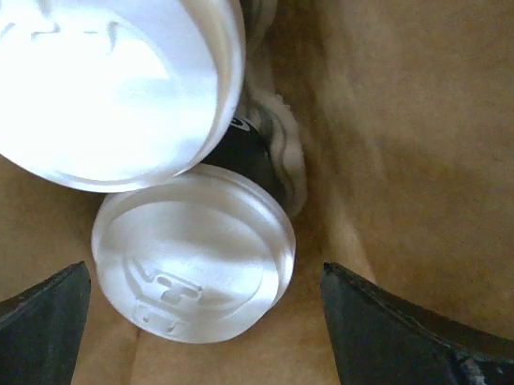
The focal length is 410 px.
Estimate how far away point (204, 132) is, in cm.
11.7
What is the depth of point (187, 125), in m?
0.115
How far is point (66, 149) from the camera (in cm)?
11.9
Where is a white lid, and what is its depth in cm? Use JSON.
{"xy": [195, 241], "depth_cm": 15.4}
